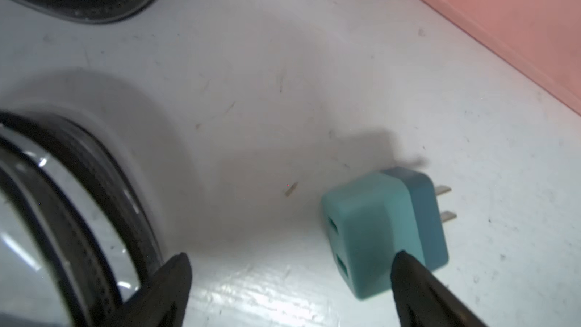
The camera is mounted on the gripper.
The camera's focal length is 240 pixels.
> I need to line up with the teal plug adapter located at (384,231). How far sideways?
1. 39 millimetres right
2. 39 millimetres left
1.
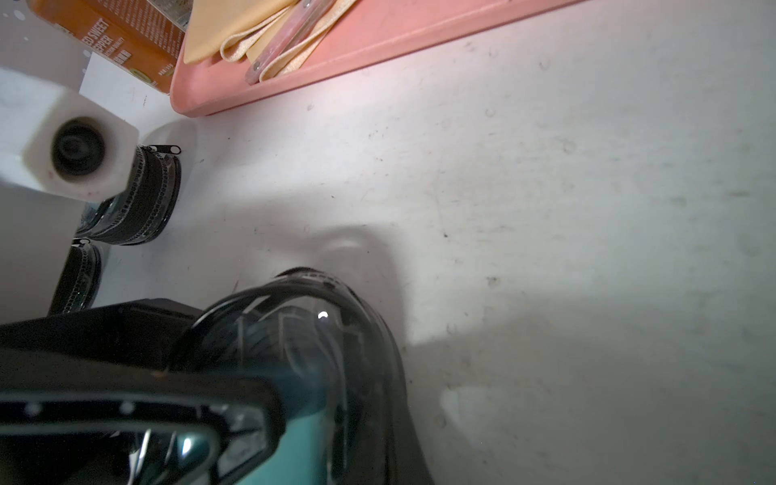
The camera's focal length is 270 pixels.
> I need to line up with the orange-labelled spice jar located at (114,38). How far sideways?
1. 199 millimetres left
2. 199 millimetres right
1.
